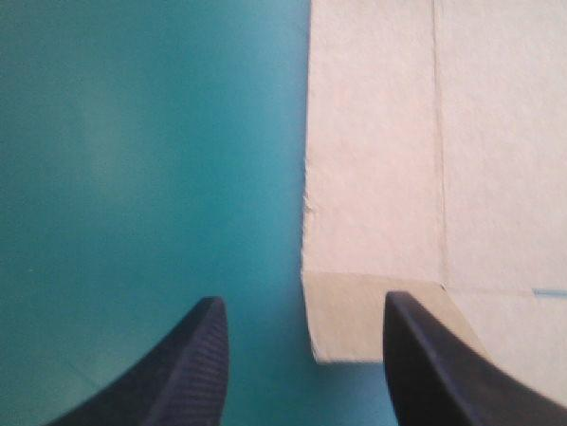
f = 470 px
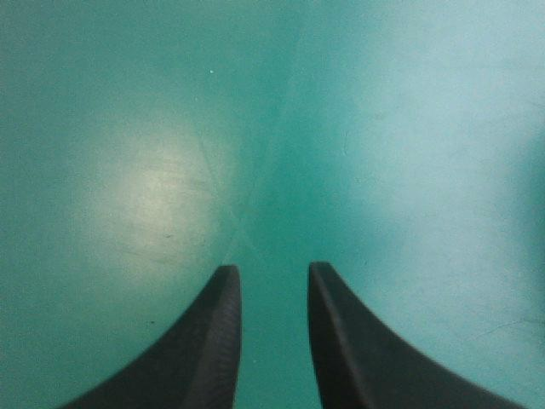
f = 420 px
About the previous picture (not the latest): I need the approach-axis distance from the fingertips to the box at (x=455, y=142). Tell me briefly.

Looks like 23.5 cm.

